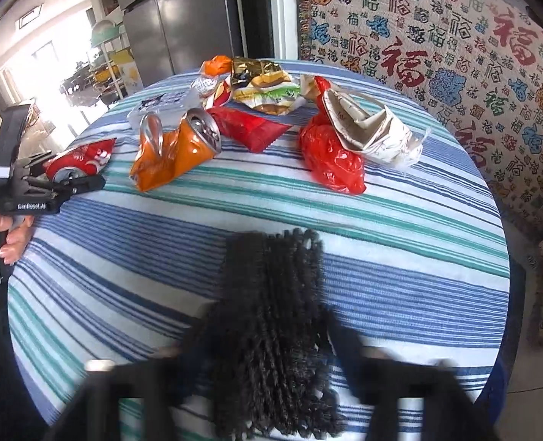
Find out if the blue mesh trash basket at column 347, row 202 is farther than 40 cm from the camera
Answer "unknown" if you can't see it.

unknown

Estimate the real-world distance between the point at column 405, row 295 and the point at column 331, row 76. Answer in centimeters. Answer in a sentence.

As the crow flies, the point at column 405, row 295 to the point at column 331, row 76 is 37.6 cm.

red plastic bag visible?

yes

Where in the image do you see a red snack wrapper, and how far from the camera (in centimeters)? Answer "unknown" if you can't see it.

column 252, row 129, 18.9 cm

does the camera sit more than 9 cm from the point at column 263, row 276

yes

